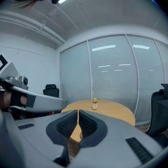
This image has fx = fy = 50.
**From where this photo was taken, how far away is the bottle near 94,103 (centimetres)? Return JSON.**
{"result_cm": 66.3}

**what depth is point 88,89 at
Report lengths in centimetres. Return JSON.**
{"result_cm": 123.5}

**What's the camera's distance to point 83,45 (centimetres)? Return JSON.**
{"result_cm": 122.6}

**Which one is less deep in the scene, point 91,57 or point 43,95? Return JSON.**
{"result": "point 43,95"}

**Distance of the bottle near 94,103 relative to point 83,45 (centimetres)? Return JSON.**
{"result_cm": 148.5}

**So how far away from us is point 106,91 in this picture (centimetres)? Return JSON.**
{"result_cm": 107.8}

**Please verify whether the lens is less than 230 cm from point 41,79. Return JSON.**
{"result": true}

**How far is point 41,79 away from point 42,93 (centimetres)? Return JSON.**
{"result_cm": 42.8}

